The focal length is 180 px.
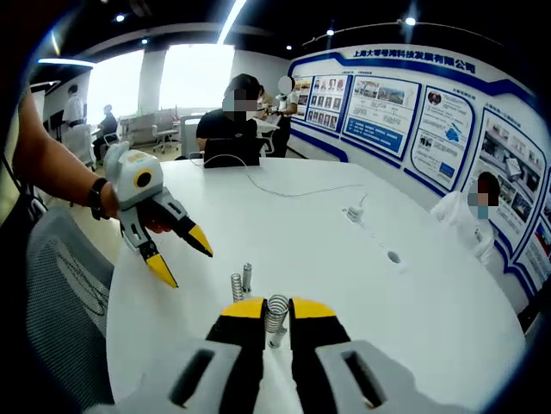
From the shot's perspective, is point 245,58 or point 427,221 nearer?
point 427,221

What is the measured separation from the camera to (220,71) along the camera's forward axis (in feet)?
10.522

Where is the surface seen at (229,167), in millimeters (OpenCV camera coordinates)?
(-193, -178, 678)

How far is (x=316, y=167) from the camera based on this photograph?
2.783ft

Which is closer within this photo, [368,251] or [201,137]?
[368,251]

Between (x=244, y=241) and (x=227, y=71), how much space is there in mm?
4697

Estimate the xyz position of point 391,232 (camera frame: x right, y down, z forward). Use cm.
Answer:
(34.4, 5.9, 47.5)

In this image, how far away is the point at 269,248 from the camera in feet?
1.152

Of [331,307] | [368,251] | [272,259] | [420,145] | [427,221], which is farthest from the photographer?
[420,145]

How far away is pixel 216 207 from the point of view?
0.439 metres

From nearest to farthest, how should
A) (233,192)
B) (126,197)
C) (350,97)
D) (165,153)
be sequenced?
1. (126,197)
2. (233,192)
3. (350,97)
4. (165,153)

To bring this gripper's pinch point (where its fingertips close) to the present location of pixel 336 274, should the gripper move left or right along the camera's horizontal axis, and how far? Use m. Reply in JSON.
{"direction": "right", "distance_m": 0.105}

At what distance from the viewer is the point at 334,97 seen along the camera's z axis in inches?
103.47

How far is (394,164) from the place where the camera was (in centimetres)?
190.5

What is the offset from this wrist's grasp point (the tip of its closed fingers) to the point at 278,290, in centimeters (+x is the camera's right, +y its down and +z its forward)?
(-0.4, 6.2, 14.8)

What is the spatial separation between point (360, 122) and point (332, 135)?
683 mm

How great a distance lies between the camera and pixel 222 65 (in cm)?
314.0

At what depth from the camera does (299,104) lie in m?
3.679

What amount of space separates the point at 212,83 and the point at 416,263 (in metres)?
4.790

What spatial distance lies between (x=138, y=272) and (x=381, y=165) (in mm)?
2597

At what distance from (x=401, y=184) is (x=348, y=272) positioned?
212.9 cm

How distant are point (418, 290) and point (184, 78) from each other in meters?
4.930

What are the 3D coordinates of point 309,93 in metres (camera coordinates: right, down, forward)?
(0.663, -2.552, 3.232)

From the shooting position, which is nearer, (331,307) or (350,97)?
(331,307)

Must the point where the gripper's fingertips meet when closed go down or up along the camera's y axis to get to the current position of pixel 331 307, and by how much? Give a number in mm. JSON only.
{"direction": "down", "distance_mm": 91}

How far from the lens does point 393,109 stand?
5.543 ft

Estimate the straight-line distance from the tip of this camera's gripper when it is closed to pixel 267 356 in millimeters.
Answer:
133
